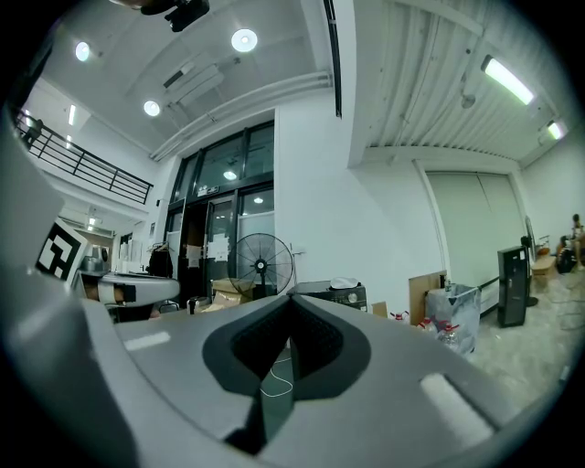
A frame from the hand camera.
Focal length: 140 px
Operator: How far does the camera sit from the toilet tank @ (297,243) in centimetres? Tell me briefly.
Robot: I can't tell, because I don't see any toilet tank.
